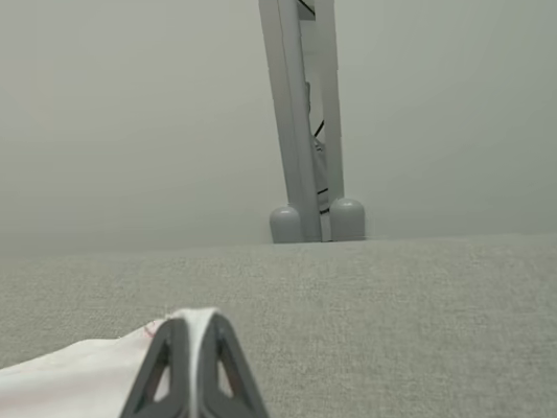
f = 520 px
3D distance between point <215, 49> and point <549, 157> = 36.2cm
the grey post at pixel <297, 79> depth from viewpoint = 58.3cm
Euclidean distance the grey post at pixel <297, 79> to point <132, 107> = 19.2cm
